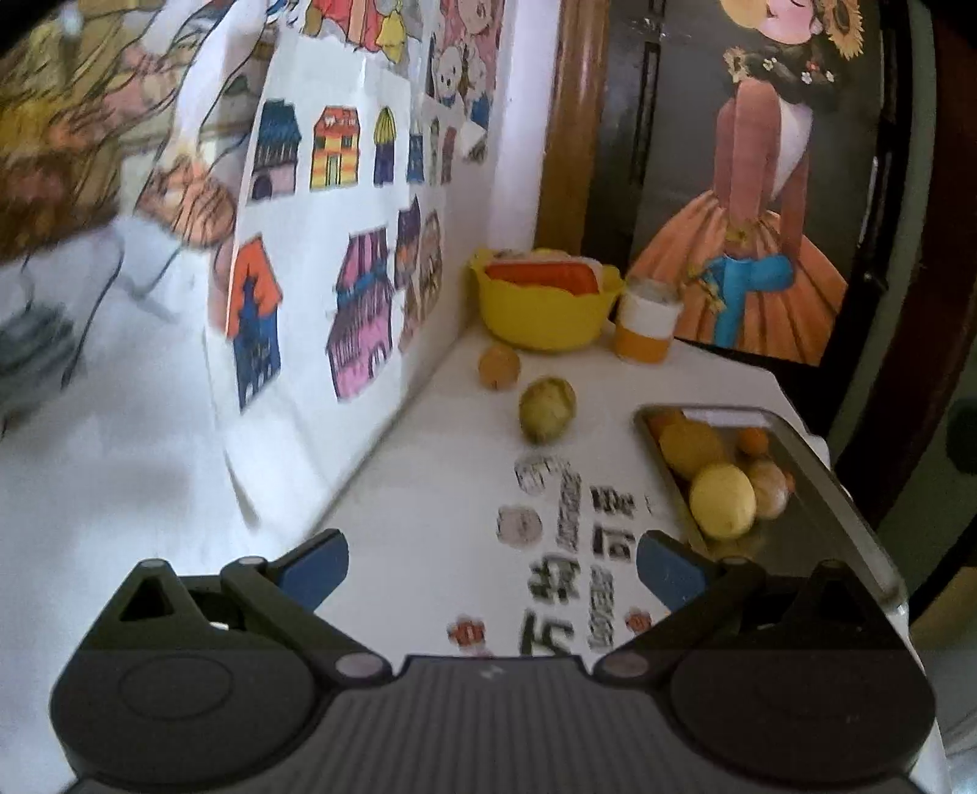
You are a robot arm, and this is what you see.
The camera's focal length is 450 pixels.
Input: If I crop a thin strip at a time from the right side, which of the orange-and-white cup or the small brown round fruit at column 500, row 365 stays in the picture longer?
Output: The small brown round fruit
Input: In a left-right flipped copy of this picture, which side would the orange-and-white cup be on relative to the small brown round fruit at column 500, row 365, left or right?
Output: Left
